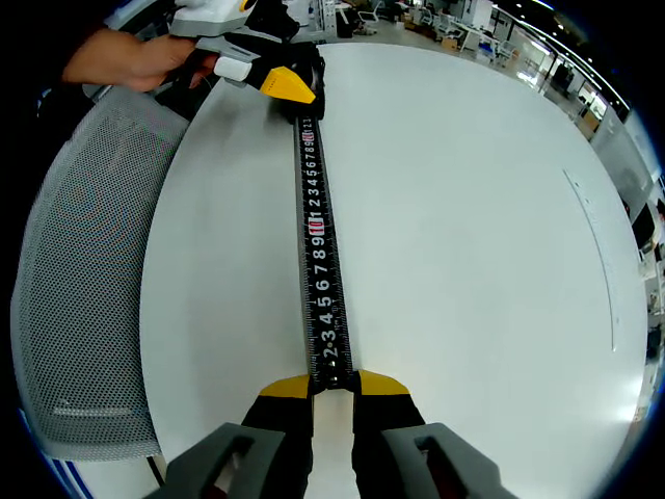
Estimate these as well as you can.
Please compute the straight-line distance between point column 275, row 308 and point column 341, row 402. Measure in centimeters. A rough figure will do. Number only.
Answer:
7
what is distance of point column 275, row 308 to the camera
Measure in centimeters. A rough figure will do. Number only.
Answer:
14
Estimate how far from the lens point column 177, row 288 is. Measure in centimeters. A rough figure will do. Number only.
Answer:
15
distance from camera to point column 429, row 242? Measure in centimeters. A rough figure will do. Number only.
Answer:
15
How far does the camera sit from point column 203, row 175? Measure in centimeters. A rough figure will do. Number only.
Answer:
18
